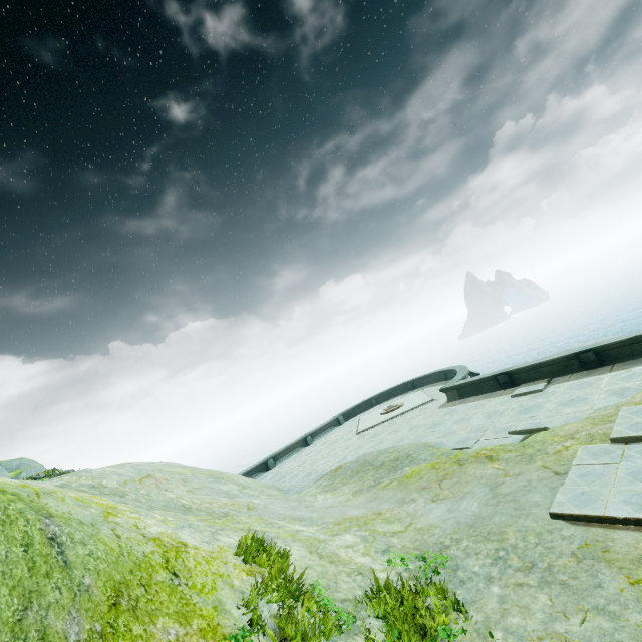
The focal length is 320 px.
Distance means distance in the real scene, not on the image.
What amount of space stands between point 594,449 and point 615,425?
871 millimetres

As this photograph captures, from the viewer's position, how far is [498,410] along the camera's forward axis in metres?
13.8

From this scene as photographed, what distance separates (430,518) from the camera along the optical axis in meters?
7.20

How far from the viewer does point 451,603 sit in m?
4.48

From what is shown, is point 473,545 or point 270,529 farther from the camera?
point 270,529

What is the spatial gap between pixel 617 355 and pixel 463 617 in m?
13.3

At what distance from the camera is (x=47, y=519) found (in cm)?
403

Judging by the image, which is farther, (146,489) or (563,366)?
(563,366)

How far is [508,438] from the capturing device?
34.3ft

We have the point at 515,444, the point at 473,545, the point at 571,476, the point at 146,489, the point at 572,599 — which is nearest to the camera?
the point at 572,599

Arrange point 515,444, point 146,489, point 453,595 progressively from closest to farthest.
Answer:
point 453,595
point 515,444
point 146,489

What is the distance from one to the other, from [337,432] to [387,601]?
69.2ft

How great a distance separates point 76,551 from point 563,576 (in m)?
6.37

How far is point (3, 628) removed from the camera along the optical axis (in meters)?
3.12

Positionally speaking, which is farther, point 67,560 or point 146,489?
point 146,489

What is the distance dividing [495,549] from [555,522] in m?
1.12

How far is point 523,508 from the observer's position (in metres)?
6.14

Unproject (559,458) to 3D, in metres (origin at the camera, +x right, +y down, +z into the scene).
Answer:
(5.33, 3.09, 7.18)

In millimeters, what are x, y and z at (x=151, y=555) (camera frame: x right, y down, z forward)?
(-2308, 3198, 4383)

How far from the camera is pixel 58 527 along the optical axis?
4.04m

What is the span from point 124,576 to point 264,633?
187 centimetres

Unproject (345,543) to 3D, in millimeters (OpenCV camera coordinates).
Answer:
(516, 4670, 6746)

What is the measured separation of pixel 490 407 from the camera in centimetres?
1462
